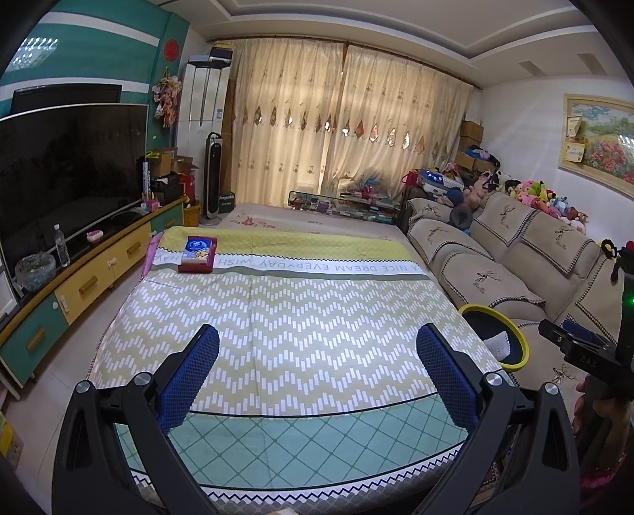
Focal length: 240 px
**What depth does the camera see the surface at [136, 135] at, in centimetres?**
135.6 centimetres

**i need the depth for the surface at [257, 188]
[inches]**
113.8 inches

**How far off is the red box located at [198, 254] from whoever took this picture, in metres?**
0.419 metres

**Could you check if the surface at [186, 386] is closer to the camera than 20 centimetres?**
yes

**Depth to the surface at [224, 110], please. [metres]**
2.252 metres

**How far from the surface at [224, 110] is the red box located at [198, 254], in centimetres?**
263.6 centimetres

